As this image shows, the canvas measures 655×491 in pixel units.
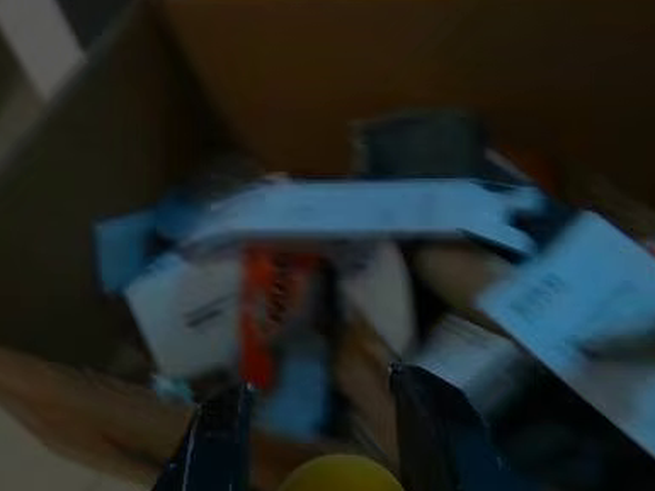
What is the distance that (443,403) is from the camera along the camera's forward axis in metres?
0.092

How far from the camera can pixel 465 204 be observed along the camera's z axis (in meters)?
0.288

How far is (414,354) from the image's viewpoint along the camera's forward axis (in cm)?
27.4

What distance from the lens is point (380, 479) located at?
9.0 cm

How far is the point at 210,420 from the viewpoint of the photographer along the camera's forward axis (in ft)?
0.281

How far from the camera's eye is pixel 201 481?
0.075 m

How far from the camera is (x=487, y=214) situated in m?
0.282

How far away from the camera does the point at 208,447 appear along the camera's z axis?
8.0 cm
